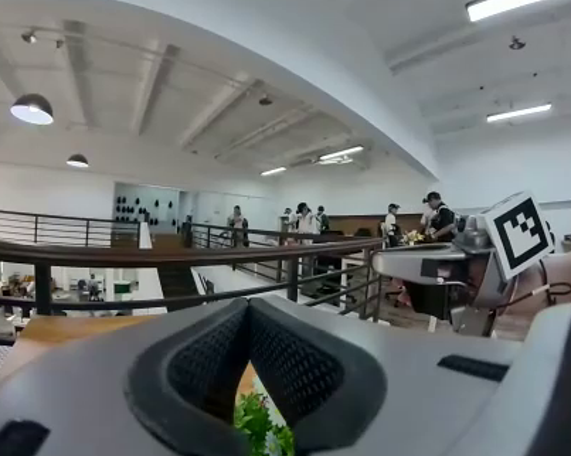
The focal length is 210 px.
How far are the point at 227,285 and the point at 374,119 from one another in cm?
402.0

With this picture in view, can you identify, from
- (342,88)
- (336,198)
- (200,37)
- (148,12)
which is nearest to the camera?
(148,12)

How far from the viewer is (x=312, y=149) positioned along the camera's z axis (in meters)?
5.82

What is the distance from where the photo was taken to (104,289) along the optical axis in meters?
5.00

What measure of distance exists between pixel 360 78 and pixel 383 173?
4121mm

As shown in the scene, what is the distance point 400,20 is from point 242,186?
17.701 ft

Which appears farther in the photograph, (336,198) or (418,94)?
(336,198)

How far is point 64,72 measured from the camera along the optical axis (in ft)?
6.26

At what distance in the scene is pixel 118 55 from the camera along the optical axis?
6.974 ft

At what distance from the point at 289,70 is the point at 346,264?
2.28 m

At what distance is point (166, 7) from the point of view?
632mm

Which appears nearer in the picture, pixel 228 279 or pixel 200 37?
pixel 200 37

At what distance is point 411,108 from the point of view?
128.65 inches

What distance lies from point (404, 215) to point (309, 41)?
5.05 meters

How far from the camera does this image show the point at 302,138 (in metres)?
5.50

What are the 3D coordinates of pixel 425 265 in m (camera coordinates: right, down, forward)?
(0.129, 0.037, 0.187)

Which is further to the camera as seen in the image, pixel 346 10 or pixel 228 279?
pixel 228 279

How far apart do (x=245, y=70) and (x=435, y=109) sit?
445.0cm

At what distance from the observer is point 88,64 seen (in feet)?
6.74

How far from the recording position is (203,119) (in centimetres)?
437.5

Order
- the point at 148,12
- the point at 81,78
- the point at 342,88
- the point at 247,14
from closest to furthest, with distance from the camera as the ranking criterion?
1. the point at 148,12
2. the point at 247,14
3. the point at 342,88
4. the point at 81,78

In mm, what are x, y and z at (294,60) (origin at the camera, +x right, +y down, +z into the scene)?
(103, -1185, 1257)

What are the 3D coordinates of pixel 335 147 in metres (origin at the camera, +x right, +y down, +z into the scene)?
(1.402, -2.148, 5.597)
